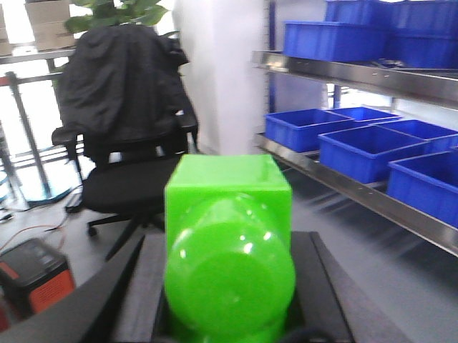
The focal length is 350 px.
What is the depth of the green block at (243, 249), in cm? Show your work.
Actual size ≈ 2.9 cm
Opposite edges: (167, 249), (290, 249)
Size in pixels = 290 - 167 = 123 px
Distance from the camera = focal length · actual size / size in pixels = 350 · 2.9 / 123 = 8.3 cm
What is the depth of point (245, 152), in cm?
242.2
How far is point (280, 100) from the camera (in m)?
2.54
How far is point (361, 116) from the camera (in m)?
2.45
